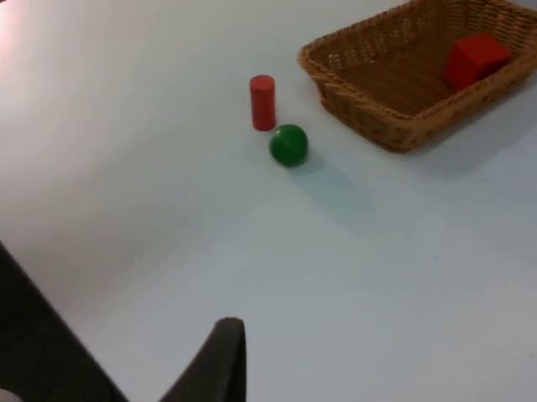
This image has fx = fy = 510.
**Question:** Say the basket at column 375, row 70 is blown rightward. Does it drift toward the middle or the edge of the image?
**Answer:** The edge.

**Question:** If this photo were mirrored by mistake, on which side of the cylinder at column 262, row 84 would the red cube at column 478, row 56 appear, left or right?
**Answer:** Left.

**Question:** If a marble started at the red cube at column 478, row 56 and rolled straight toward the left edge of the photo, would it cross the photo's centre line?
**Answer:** Yes.

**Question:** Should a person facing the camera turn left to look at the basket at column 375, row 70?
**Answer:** Yes.

